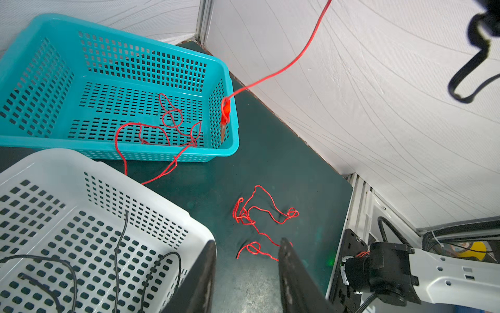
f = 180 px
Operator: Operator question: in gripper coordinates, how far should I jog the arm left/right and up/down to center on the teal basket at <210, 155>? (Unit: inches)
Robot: Shift 2.5 in left and 2.3 in down.
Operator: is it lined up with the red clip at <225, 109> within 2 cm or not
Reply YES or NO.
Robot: NO.
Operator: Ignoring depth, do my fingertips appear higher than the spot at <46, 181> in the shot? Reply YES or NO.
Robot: NO.
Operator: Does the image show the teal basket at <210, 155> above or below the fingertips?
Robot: The teal basket at <210, 155> appears above the fingertips in the image.
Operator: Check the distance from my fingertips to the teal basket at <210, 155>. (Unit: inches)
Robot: The teal basket at <210, 155> is 9.1 in away.
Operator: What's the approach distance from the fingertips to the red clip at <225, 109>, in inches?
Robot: Around 12.2 in forward.
